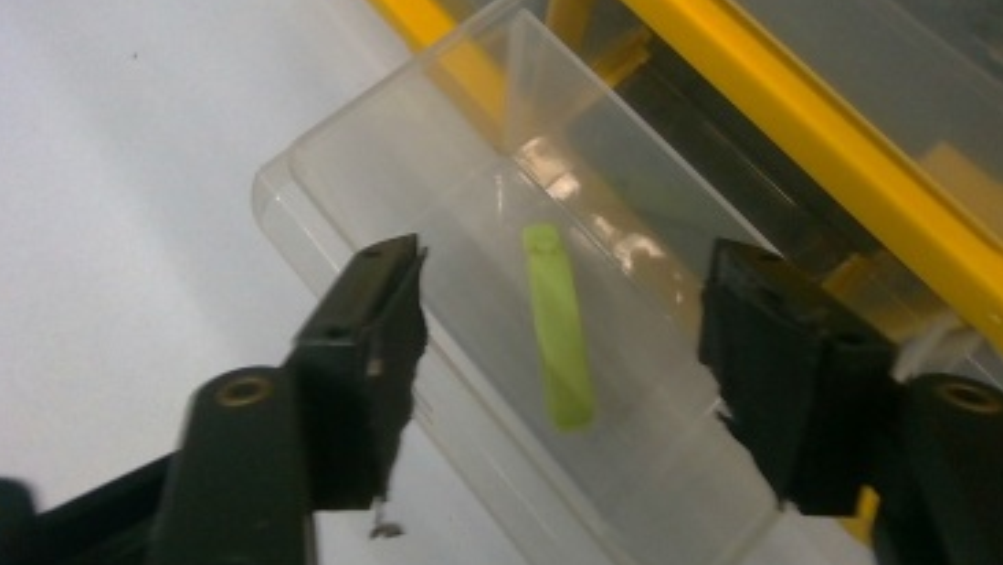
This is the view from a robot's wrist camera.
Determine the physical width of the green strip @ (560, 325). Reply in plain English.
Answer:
roughly 1.5 cm
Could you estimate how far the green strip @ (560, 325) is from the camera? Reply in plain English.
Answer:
About 18.7 cm from the camera.
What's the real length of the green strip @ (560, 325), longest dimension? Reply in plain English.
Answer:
Estimated 6.7 cm.
